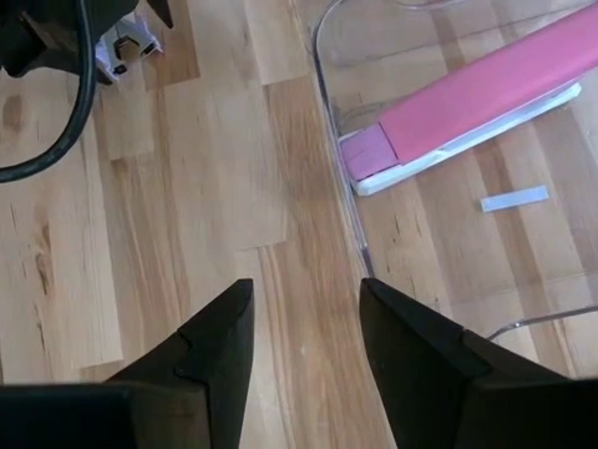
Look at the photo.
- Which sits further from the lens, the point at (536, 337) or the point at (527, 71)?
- the point at (536, 337)
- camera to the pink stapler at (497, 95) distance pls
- about 22.0 centimetres
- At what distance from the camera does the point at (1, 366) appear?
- about 27.1 centimetres
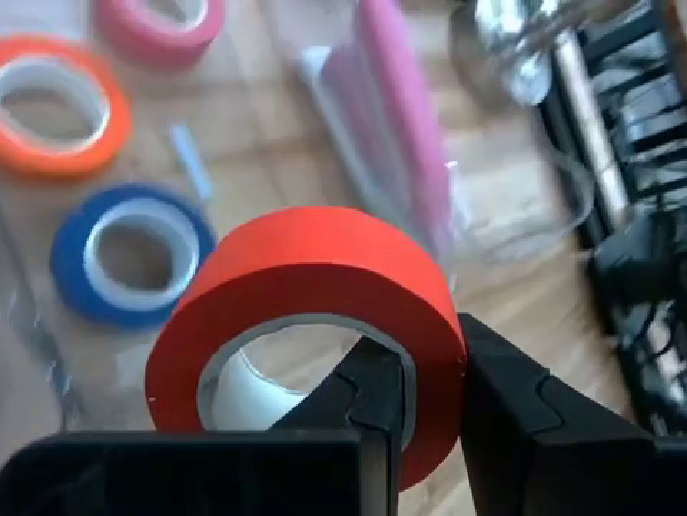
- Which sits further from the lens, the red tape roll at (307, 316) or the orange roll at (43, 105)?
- the orange roll
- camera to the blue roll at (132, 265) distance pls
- about 21.5 centimetres
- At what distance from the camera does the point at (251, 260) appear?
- about 8.0 centimetres
